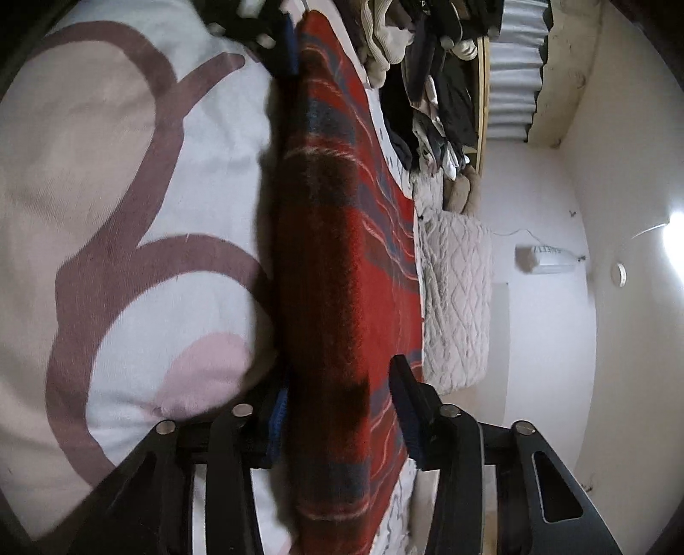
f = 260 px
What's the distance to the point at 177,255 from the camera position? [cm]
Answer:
6.5
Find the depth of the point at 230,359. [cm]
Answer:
8.3
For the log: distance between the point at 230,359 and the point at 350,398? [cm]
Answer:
4.9
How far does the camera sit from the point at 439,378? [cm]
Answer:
83.9
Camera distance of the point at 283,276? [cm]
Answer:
10.3
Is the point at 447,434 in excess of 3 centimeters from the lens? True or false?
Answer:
true
